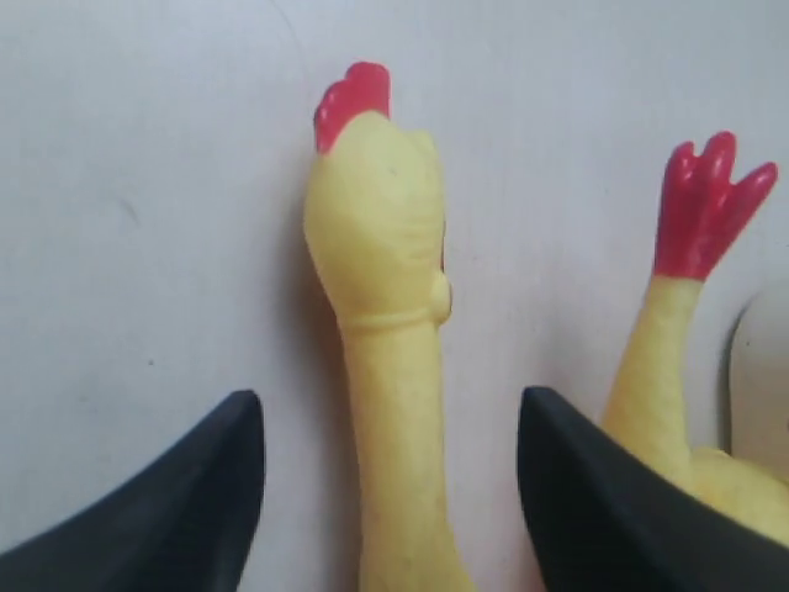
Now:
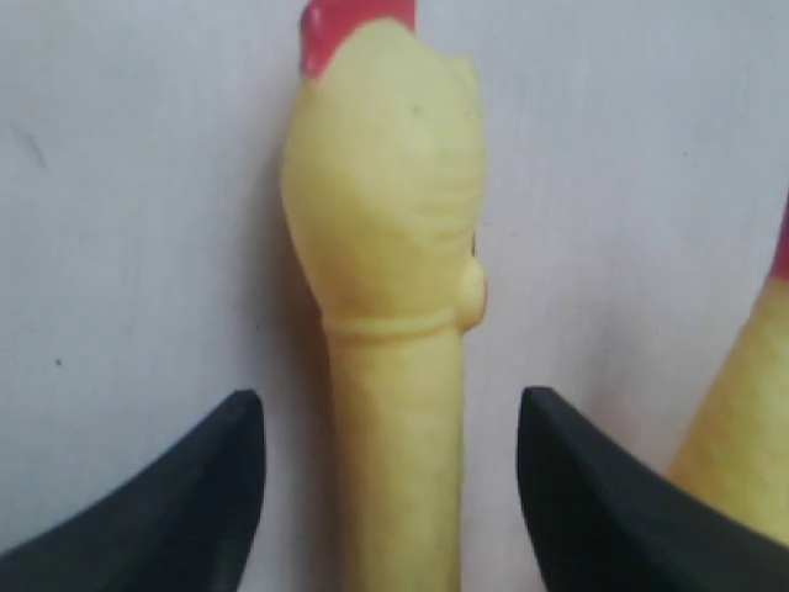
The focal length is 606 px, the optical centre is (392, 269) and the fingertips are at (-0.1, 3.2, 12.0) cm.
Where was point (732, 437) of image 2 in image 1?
[637, 392]
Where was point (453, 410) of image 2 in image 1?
[434, 381]
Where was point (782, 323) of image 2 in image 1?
[663, 307]
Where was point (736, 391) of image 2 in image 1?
[636, 359]
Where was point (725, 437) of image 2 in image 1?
[632, 393]
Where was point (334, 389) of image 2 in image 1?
[349, 369]
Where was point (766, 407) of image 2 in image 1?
[656, 368]
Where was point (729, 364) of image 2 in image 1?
[631, 342]
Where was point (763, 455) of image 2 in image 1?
[658, 403]
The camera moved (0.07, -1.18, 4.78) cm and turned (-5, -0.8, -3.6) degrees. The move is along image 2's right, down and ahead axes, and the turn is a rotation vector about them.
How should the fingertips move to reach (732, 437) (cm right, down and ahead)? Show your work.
Same point in image 1: (637, 392)
Lens distortion: small
With the camera's turn undone = (637, 392) rotated by (5, 0.8, 3.6) degrees = (637, 353)
Parallax in x = 637 - 732 = -95 px
Pixels from centre = 637 - 392 = 245 px
Depth = (focal length · move right - pixels from centre · move ahead) / parallax = (606 · 0.07 - 245 · 4.78) / (-95) = (42.42 - 1171.1) / (-95) = -1128.68 / (-95) = 11.9 cm
Right of the camera = (x - centre x) · depth / focal length = (732 - 392) · 11.9 / 606 = 6.7 cm
Down from the camera = (y - centre y) · depth / focal length = (437 - 269) · 11.9 / 606 = 3.3 cm
From the fingertips = (right, down, depth) - fingertips = (6.7, 3.3, 11.9) - (-0.1, 3.2, 12.0) = (6.8, 0.1, -0.1) cm
Between the fingers? no
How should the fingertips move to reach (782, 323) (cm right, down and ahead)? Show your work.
Same point in image 1: (663, 307)
Lens distortion: small
With the camera's turn undone = (663, 307) rotated by (5, 0.8, 3.6) degrees = (671, 271)
Parallax in x = 671 - 782 = -111 px
Pixels from centre = 671 - 392 = 279 px
Depth = (focal length · move right - pixels from centre · move ahead) / parallax = (606 · 0.07 - 279 · 4.78) / (-111) = (42.42 - 1333.62) / (-111) = -1291.2 / (-111) = 11.6 cm
Right of the camera = (x - centre x) · depth / focal length = (782 - 392) · 11.6 / 606 = 7.5 cm
Down from the camera = (y - centre y) · depth / focal length = (323 - 269) · 11.6 / 606 = 1.0 cm
From the fingertips = (right, down, depth) - fingertips = (7.5, 1.0, 11.6) - (-0.1, 3.2, 12.0) = (7.6, -2.2, -0.4) cm
Between the fingers? no
